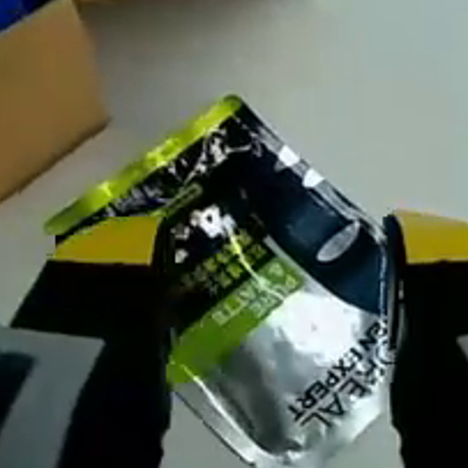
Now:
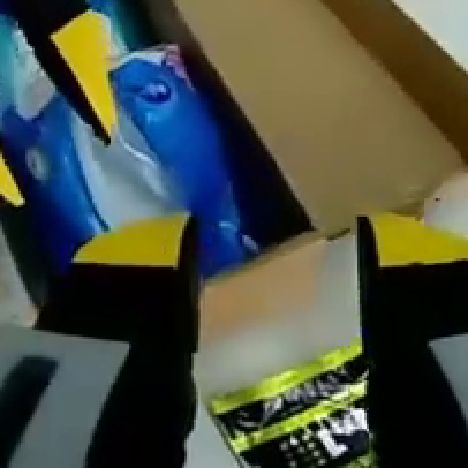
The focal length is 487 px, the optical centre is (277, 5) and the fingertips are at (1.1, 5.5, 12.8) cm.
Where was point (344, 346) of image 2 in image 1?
[166, 141]
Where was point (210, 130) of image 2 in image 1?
out of view
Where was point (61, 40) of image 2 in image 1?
out of view
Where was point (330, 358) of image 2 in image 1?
[154, 156]
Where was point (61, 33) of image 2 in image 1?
out of view
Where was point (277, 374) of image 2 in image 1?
[107, 186]
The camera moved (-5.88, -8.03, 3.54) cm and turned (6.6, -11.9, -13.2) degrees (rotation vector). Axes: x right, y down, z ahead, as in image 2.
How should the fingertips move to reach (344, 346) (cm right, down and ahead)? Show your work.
Same point in image 1: (166, 141)
Lens distortion: too large to triangulate
Depth ≈ 19.1 cm
Right of the camera ≈ 3.3 cm
Down from the camera ≈ 16.5 cm
Offset = (right, down, depth) - fingertips = (3.3, 16.5, 19.1) - (1.1, 5.5, 12.8) = (2.2, 11.0, 6.3) cm
Between the fingers? no
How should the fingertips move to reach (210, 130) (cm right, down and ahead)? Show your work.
Same point in image 1: out of view, so can't triangulate
Depth ≈ 20.9 cm
Right of the camera = (x - centre x) × depth / focal length = (210 - 277) × 20.9 / 487 = -2.9 cm
Down from the camera = (y - centre y) × depth / focal length = (130 - 5) × 20.9 / 487 = 5.4 cm
Offset = (right, down, depth) - fingertips = (-2.9, 5.4, 20.9) - (1.1, 5.5, 12.8) = (-4.0, -0.1, 8.1) cm
Between the fingers? no
